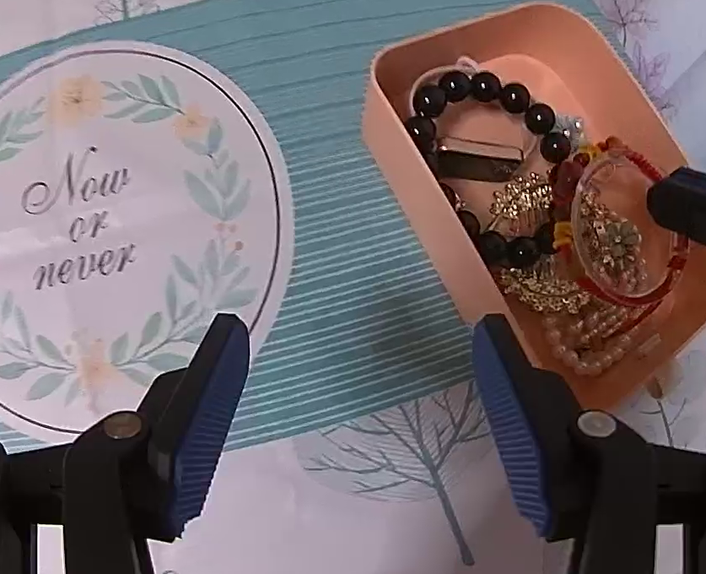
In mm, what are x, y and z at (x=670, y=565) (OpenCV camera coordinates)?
(169, 165, 216)

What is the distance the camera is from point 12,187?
219 mm

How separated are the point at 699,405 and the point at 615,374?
79 mm

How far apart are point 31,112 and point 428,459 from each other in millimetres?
262

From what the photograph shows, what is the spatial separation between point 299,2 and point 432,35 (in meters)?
0.095

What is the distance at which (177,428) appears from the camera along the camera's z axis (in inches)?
3.24

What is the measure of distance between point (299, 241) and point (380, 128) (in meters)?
0.062

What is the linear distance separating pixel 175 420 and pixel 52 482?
0.025 metres

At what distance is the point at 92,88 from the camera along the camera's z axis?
23.4 cm

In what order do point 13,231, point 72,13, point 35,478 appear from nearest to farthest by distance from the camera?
point 35,478 → point 13,231 → point 72,13

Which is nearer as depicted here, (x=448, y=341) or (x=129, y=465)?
(x=129, y=465)

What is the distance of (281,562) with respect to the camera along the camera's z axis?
8.00 inches

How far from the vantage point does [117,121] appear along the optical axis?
23.3cm

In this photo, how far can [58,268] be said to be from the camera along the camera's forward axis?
21.6cm

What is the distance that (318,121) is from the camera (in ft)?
0.802

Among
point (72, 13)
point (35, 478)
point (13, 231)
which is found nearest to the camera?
point (35, 478)

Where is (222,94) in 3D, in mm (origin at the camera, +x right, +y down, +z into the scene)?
(-67, -95, 241)

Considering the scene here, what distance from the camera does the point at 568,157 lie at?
0.229 metres

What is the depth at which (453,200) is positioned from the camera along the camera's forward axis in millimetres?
234

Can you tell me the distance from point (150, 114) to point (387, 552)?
23.5 centimetres

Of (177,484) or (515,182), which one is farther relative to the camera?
(515,182)

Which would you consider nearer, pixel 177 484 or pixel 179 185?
pixel 177 484

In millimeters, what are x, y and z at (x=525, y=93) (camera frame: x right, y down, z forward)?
(82, -89, 222)
